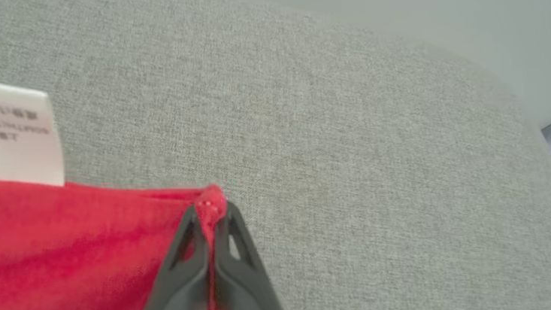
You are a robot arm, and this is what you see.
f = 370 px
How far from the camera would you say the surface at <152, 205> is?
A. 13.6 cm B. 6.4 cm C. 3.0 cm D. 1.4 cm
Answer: A.
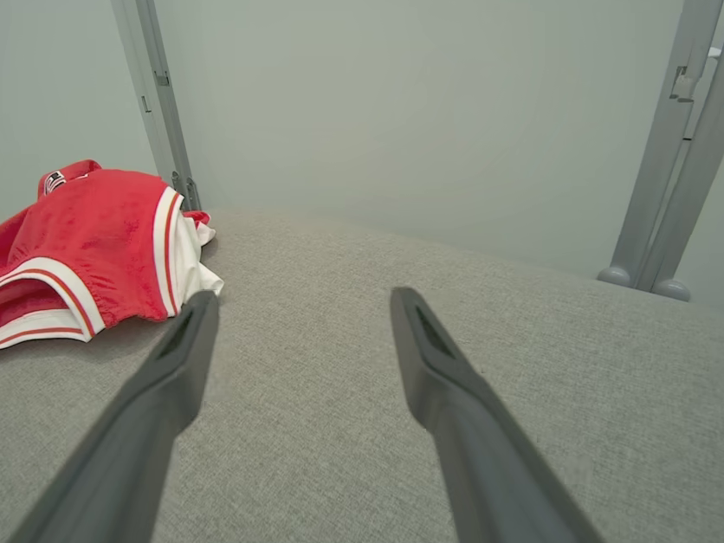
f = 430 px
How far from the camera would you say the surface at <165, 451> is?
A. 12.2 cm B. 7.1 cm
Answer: B.
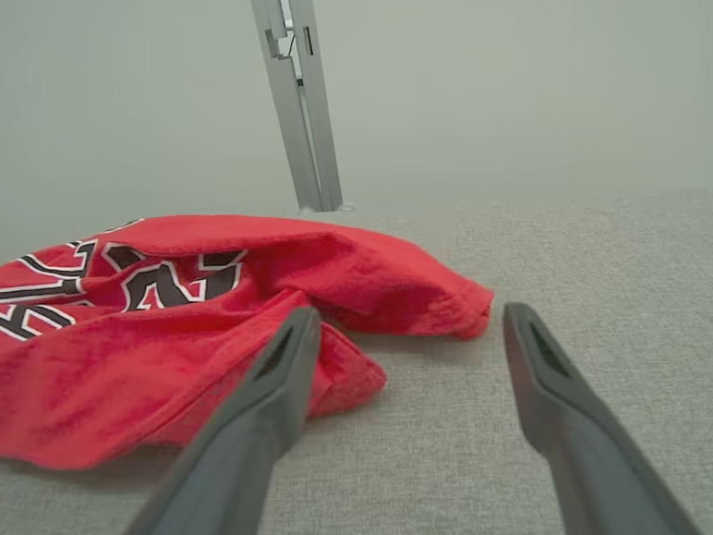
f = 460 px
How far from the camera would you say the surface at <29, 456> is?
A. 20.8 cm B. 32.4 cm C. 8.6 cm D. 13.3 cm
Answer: A.
